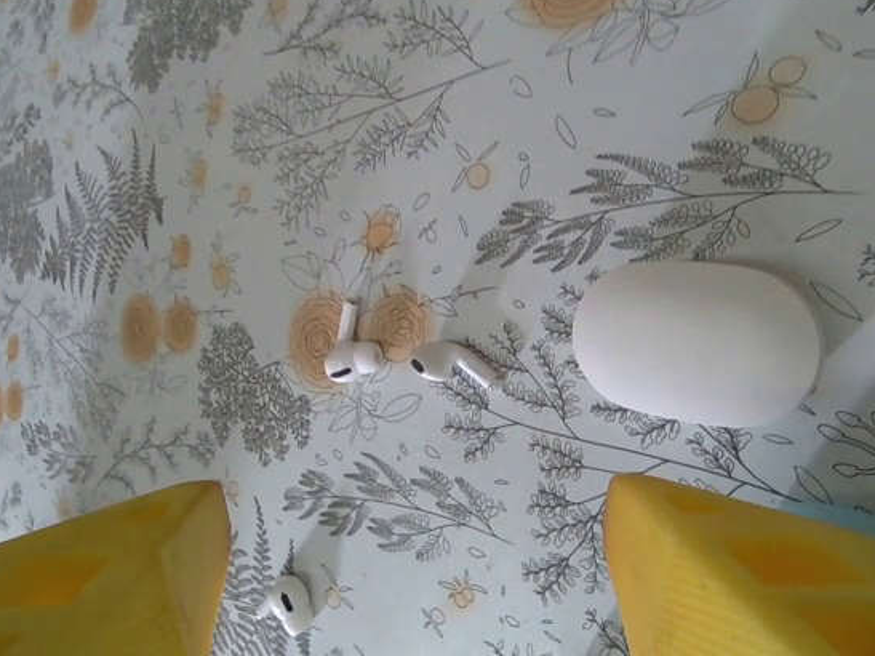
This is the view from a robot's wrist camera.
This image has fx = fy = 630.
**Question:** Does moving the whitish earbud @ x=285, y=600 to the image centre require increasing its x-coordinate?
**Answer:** yes

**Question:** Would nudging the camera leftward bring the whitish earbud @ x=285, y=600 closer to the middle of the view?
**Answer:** yes

